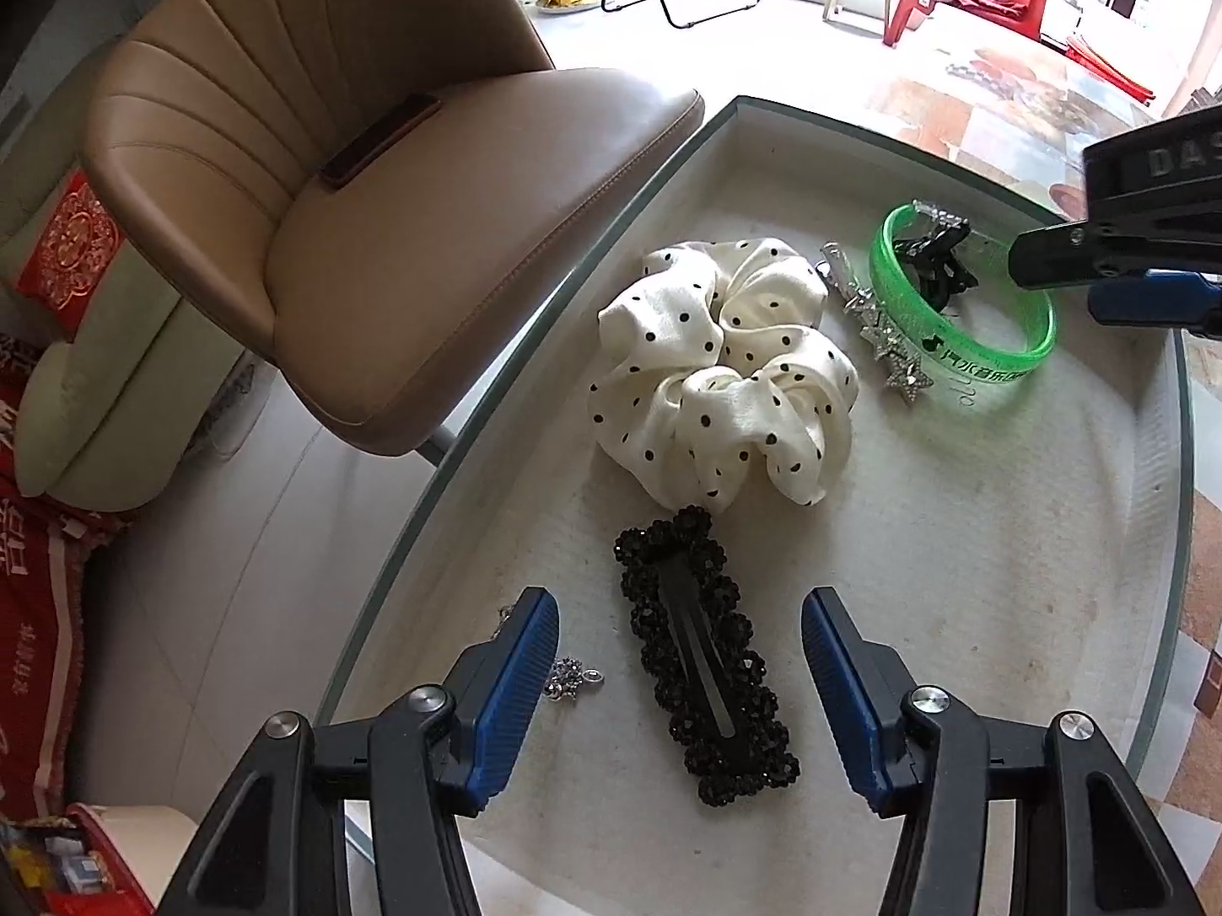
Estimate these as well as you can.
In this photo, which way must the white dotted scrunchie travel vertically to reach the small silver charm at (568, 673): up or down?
down
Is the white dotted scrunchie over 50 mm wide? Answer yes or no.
Yes.
